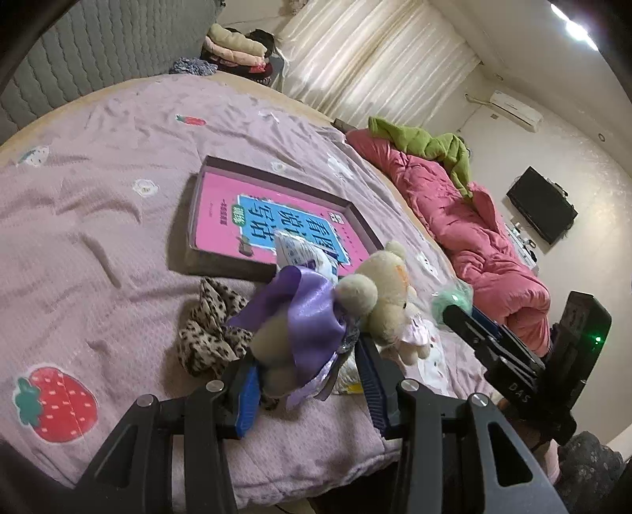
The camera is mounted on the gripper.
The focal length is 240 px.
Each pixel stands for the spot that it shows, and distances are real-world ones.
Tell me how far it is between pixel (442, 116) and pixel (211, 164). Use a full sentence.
The distance from pixel (442, 116) to pixel (211, 164) is 3.621 meters.

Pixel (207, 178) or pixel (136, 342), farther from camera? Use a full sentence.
Between pixel (207, 178) and pixel (136, 342), the more distant from the lens is pixel (207, 178).

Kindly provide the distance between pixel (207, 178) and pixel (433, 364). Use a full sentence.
A straight line from pixel (207, 178) to pixel (433, 364) would be 0.451 meters long.

